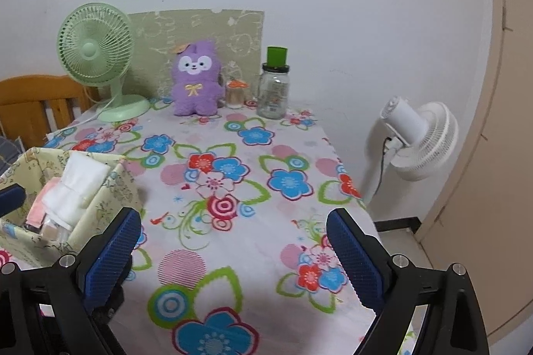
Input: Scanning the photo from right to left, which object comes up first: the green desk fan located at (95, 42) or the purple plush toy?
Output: the purple plush toy
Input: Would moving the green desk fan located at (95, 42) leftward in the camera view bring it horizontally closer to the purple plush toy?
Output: no
